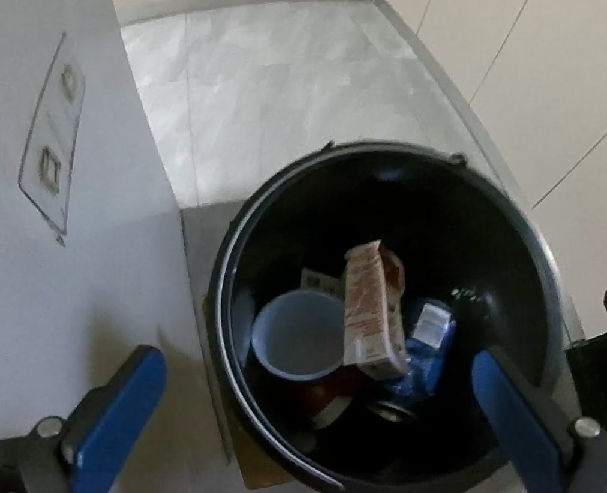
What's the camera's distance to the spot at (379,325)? The spot at (379,325) lies at roughly 10.8 in from the camera.
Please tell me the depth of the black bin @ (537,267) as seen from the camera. The z-distance from the camera to the black bin @ (537,267) is 9.1 in.
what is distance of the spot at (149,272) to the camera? The camera is separated from the spot at (149,272) by 19.8 in.
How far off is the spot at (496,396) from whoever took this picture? Relative to the camera, the spot at (496,396) sits at a depth of 3.4 in.
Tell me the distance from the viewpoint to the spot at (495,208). The camera's distance to the spot at (495,208) comes out to 10.0 in.
